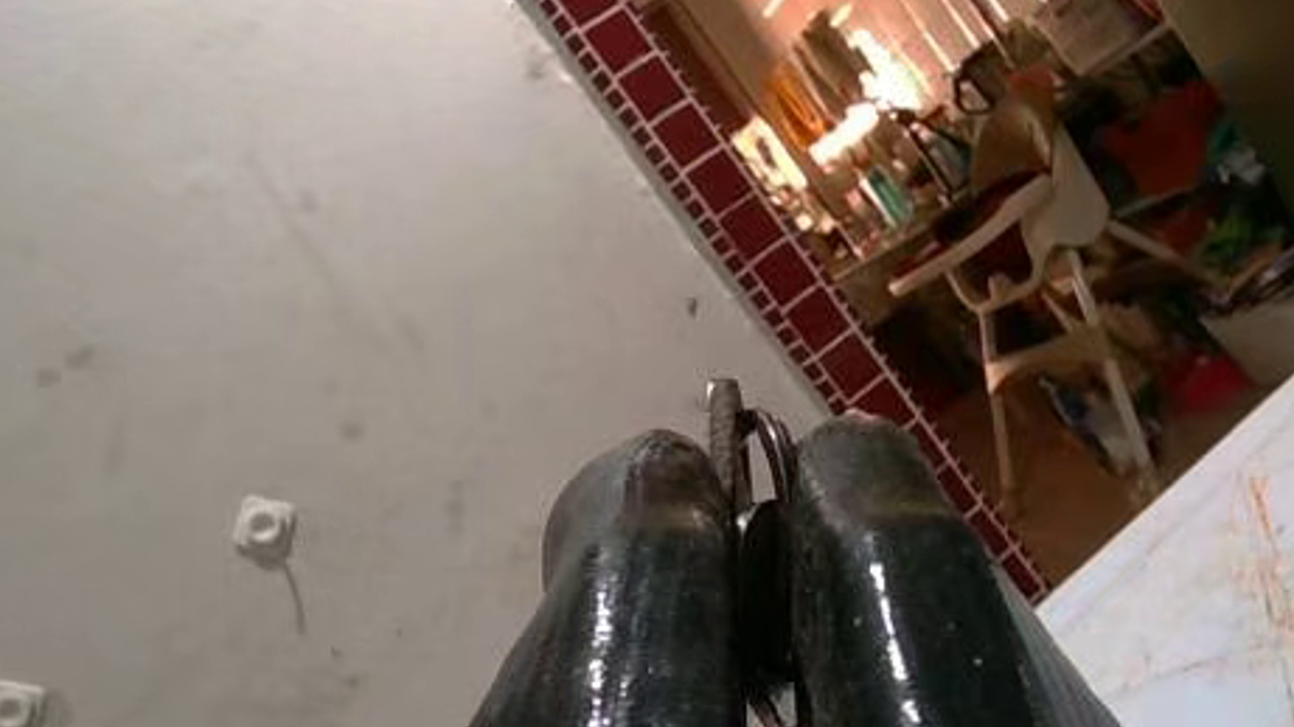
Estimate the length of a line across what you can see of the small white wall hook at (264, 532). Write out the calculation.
Physical size ≈ 5.5 cm
Opposite edges: (256, 566), (273, 498)
Size in pixels = √((273 - 256)² + (566 - 498)²) = 70 px
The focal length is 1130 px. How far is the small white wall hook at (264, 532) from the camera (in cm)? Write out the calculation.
Distance = focal length · physical size / size in pixels = 1130 · 5.5 / 70 = 88.8 cm
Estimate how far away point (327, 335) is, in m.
0.907
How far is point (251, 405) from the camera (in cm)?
89.4
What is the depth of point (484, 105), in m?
0.939
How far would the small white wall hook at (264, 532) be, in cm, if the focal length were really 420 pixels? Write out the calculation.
Distance = focal length · physical size / size in pixels = 420 · 5.5 / 70 = 33.0 cm
